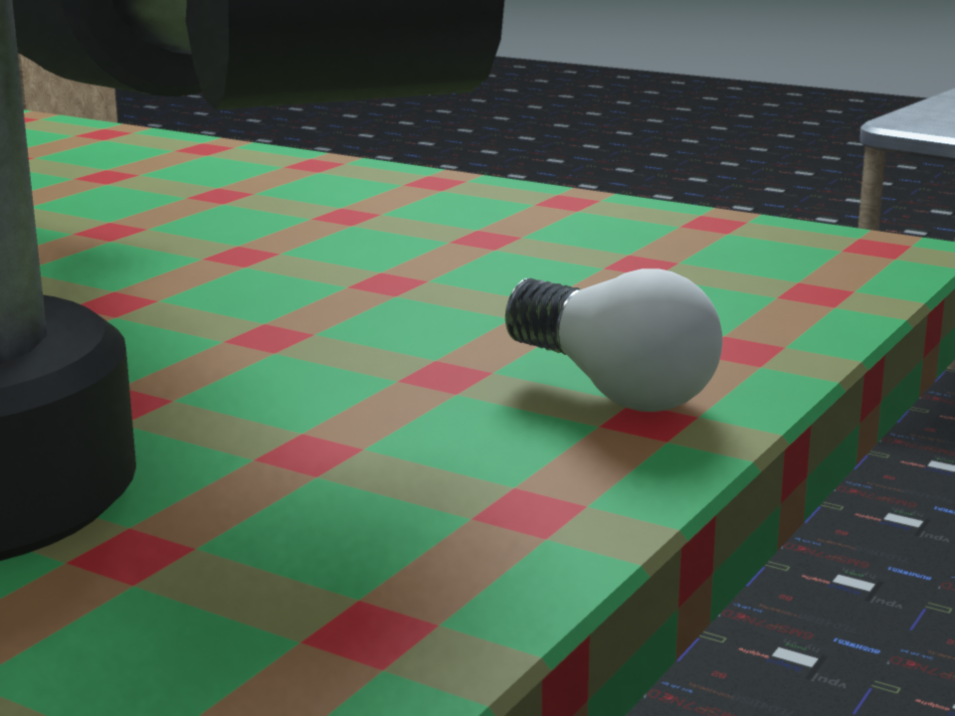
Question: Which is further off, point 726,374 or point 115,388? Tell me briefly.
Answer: Point 726,374, by depth.

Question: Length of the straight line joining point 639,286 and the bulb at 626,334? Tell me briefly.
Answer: Close to 0.012 m.

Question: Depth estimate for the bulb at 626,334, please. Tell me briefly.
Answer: Roughly 0.351 m from the viewpoint.

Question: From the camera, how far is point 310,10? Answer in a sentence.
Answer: It's roughly 0.329 m from the lens.

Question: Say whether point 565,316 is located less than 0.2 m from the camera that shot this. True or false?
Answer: False.

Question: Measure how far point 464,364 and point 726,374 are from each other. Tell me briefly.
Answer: Somewhere around 0.067 m.

